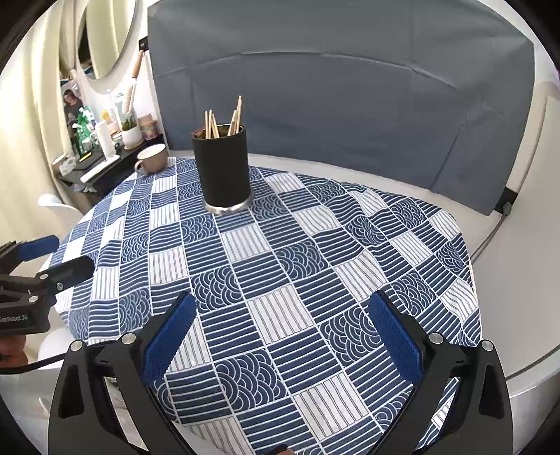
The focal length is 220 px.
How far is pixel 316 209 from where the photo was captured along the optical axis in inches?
17.66

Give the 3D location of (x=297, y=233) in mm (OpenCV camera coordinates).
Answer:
(33, 0, 399)

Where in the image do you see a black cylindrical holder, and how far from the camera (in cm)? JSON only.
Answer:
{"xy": [224, 168], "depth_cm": 37.6}

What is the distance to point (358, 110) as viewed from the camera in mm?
434

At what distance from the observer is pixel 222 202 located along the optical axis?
0.427m

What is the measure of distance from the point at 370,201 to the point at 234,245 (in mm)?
317

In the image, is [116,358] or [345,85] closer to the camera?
[116,358]

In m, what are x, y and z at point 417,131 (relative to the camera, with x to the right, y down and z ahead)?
(0.338, -0.251, 0.405)

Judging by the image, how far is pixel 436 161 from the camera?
1.410 feet

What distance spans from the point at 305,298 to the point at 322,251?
0.096 meters

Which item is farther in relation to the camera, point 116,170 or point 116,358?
point 116,170

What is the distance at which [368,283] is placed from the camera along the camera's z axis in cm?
31.8

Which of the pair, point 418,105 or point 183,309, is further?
point 418,105

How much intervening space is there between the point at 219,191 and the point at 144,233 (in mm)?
192

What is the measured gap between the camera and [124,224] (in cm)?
41.9

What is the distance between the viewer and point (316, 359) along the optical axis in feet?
0.789

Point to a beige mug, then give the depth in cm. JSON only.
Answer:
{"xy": [152, 159], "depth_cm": 54.6}

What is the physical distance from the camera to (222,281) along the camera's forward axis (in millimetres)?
325

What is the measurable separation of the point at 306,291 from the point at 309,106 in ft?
1.431
